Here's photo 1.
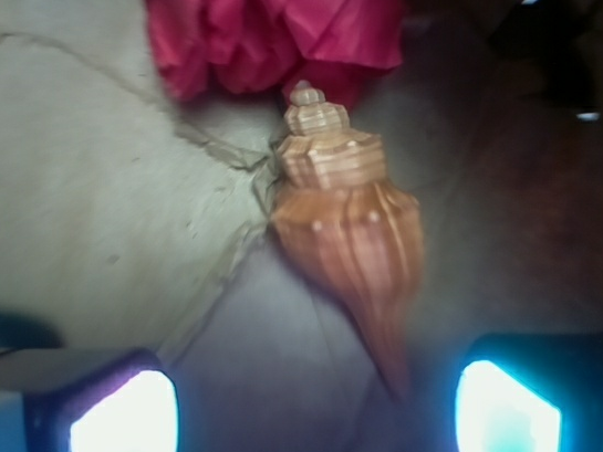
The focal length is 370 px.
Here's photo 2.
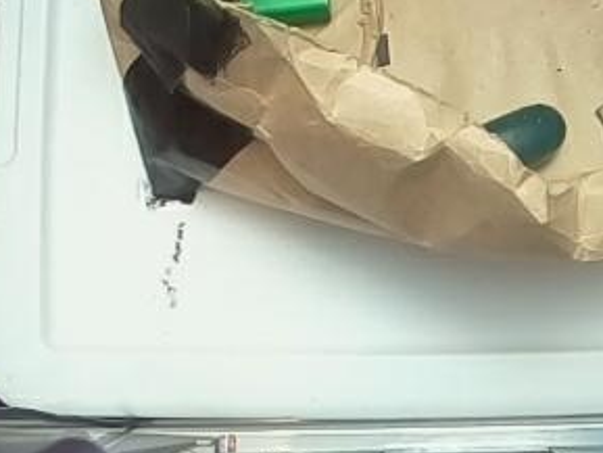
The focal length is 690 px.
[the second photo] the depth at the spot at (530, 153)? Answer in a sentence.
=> It's 27.6 centimeters away.
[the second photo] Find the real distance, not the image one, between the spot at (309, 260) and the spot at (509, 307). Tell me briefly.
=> Somewhere around 8.8 centimeters.
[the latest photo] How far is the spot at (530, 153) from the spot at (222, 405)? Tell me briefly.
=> Somewhere around 16.7 centimeters.
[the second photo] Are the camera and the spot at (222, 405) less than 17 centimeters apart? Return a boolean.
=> false
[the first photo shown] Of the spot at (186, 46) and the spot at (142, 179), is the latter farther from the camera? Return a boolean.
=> true
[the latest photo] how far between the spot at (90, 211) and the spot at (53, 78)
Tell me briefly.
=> About 6.3 centimeters apart.
